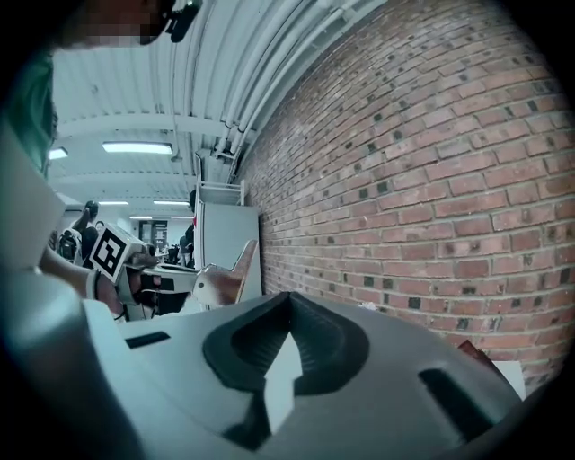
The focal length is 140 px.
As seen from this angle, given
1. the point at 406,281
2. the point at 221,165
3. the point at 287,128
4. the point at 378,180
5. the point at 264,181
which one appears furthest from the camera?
the point at 221,165

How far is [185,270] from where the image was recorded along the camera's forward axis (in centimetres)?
18.2

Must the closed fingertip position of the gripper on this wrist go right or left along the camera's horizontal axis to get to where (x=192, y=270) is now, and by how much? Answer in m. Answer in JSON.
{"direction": "left", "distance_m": 0.147}

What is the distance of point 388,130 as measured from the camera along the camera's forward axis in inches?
14.88

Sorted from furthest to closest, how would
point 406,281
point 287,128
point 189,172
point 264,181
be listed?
point 189,172
point 264,181
point 287,128
point 406,281

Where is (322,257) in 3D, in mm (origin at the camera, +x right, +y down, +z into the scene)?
(176, 154, 694)

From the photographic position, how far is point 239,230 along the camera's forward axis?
1173 mm

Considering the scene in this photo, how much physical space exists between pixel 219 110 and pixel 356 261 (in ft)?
7.436

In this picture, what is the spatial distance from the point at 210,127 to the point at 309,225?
2046 millimetres

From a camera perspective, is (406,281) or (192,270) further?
(406,281)

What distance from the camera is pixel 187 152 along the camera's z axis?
2.066 meters

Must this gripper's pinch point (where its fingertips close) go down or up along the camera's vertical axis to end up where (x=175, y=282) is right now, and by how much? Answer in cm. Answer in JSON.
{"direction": "down", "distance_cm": 2.7}

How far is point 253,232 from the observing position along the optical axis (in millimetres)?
1248

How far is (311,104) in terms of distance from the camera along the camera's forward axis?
723 millimetres

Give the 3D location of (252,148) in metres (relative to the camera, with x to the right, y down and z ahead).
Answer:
(-0.504, -1.126, 1.732)

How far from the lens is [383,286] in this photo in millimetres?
424

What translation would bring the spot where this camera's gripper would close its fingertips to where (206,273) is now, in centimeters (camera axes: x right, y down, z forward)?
(-11.0, 1.2, 6.5)

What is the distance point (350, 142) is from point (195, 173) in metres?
3.614

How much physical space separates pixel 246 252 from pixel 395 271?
1.602ft

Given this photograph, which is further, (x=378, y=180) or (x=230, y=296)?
(x=378, y=180)

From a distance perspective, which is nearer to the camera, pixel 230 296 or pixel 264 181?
pixel 230 296

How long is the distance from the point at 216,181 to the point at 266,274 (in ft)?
8.161

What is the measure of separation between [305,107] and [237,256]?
1292 millimetres

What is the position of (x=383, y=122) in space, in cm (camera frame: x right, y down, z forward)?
(37.1, -41.4, 38.8)

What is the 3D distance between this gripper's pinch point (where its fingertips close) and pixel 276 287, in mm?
1129

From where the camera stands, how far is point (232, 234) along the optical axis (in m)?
1.132

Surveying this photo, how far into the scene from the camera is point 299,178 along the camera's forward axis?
33.50 inches
